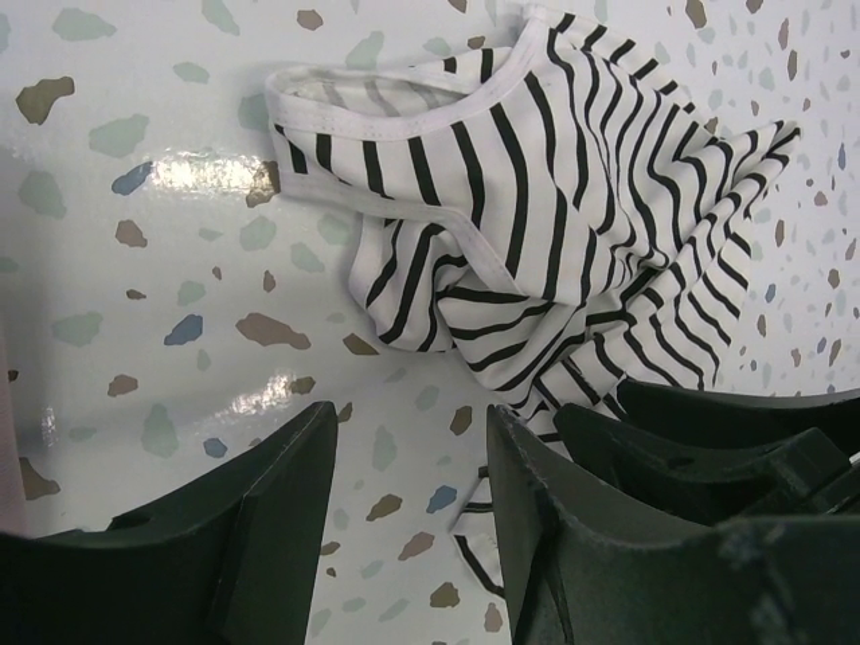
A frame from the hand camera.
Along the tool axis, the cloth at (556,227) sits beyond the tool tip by 0.08 m.
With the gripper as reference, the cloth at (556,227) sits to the right.
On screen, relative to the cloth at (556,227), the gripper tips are lower.
